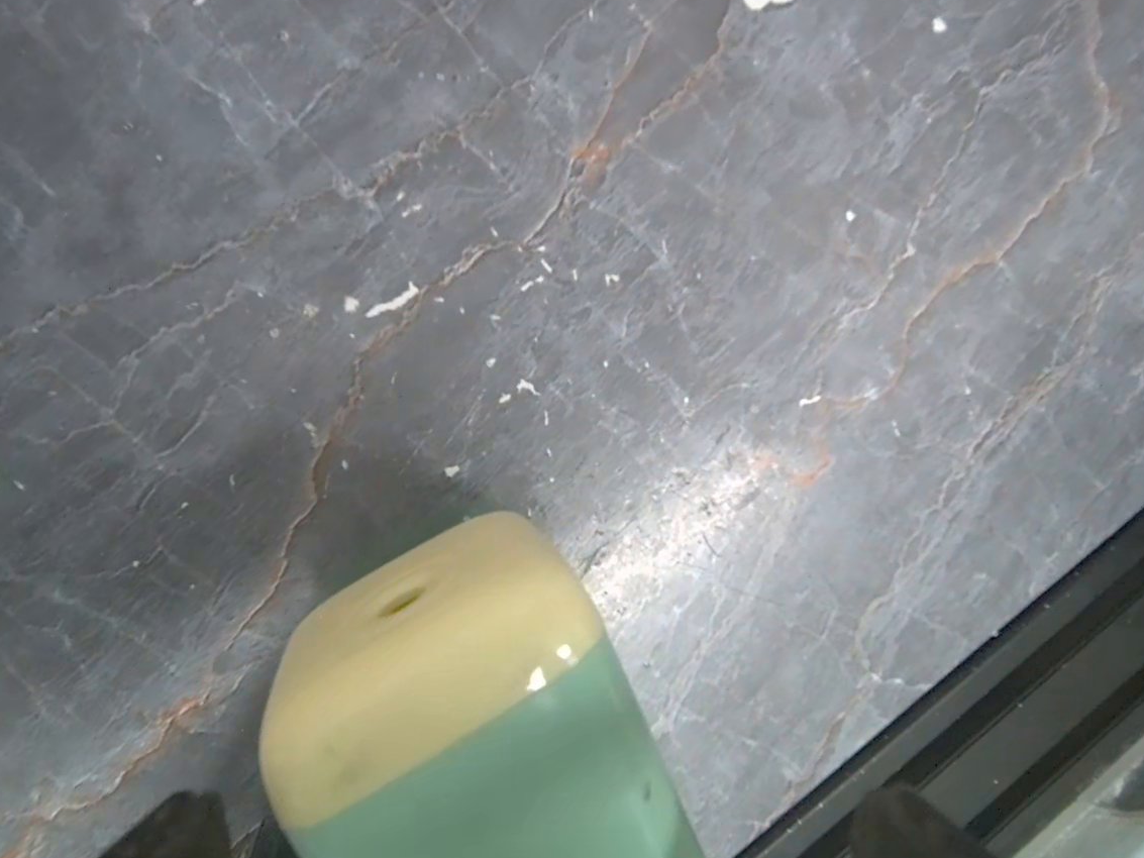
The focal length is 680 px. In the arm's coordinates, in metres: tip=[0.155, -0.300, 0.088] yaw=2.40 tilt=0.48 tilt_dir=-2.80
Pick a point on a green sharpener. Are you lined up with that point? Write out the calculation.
Green sharpener: at (477, 767)
Where the gripper would land: (532, 810)
Offset right in the picture ~ -0.007 m
Offset up in the picture ~ 0.007 m
Picture right, in the arm's axes = (cos(yaw), sin(yaw)) = (cos(2.40), sin(2.40)) = (-0.737, 0.675)
Picture up, in the arm's axes = (-sin(yaw), cos(yaw)) = (-0.675, -0.737)
Move = offset right * picture right + offset up * picture up = -0.007 * (-0.737, 0.675) + 0.007 * (-0.675, -0.737) = (0.000, -0.010) m
Target = tip + move = (0.155, -0.300) + (0.000, -0.010) = (0.155, -0.310) m
Length of the move = sqrt(0.000**2 + (-0.010)**2) = 0.010 m
Lined up (within 0.02 m)? 0.010 < 0.02, so yes
